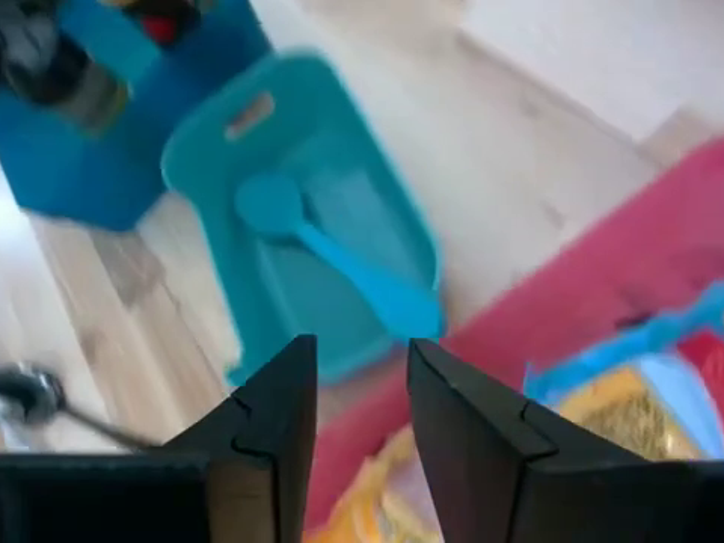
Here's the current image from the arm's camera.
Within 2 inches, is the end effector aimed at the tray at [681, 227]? No
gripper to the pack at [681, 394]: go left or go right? Right
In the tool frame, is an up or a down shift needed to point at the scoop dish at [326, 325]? Down
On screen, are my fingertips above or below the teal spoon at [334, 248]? Below
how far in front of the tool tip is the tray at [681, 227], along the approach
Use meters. Around 0.066 meters
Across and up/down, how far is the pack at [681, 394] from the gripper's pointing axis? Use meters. Right 0.098 meters, then down 0.029 meters
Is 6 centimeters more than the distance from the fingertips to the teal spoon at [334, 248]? No
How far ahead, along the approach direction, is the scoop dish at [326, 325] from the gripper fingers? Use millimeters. Around 133 millimeters
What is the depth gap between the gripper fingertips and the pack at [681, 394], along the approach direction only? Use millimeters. Around 28 millimeters
